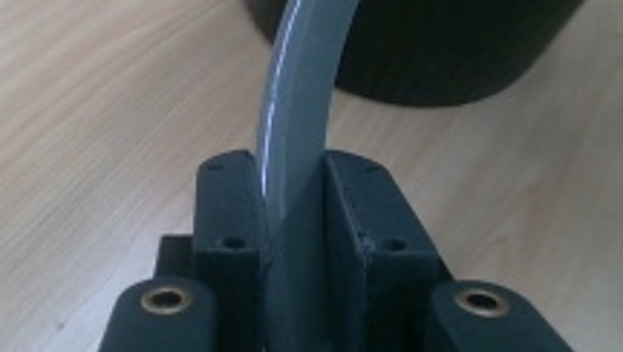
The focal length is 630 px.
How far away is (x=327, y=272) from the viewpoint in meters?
0.09

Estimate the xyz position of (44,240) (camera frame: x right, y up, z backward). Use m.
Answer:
(-0.123, -0.030, -0.276)

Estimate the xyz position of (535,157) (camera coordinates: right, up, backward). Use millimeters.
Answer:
(117, 10, -351)

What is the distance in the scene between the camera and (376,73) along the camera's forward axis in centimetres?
33.7

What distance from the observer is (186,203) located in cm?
30.0

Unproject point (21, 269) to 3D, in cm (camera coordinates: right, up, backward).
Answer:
(-13.0, -4.2, -26.7)

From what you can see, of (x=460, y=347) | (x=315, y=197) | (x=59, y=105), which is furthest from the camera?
(x=59, y=105)

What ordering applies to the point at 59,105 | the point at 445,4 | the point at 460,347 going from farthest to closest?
the point at 59,105
the point at 445,4
the point at 460,347

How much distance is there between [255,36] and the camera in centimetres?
36.9

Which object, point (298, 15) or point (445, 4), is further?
point (445, 4)

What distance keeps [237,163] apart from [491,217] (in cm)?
24.7

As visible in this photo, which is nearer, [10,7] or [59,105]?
[59,105]

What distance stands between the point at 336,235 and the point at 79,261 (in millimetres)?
218

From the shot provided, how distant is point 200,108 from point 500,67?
0.16 m

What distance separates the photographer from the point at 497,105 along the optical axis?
0.37 m

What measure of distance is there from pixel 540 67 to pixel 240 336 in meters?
0.35

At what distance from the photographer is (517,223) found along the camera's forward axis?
1.070 feet

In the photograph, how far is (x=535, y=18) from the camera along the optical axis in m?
0.31

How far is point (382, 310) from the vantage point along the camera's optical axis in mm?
77

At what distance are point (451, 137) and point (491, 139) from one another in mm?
22

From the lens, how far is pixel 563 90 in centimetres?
38.3

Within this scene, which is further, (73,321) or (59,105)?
(59,105)

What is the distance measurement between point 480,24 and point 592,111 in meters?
0.11
